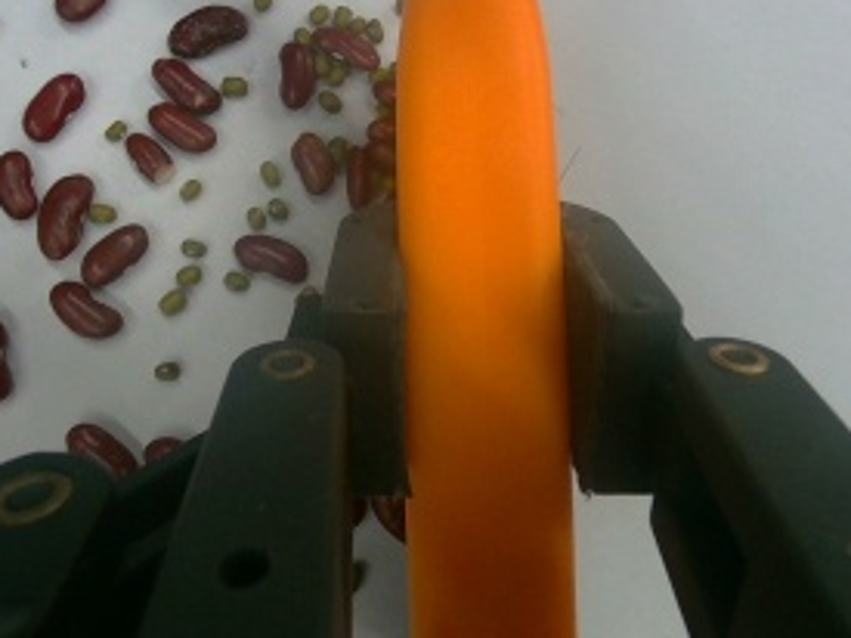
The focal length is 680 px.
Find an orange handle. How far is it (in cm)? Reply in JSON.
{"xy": [490, 506], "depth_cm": 7.8}
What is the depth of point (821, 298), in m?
0.177
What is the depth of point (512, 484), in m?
0.078
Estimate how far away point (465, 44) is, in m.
0.076
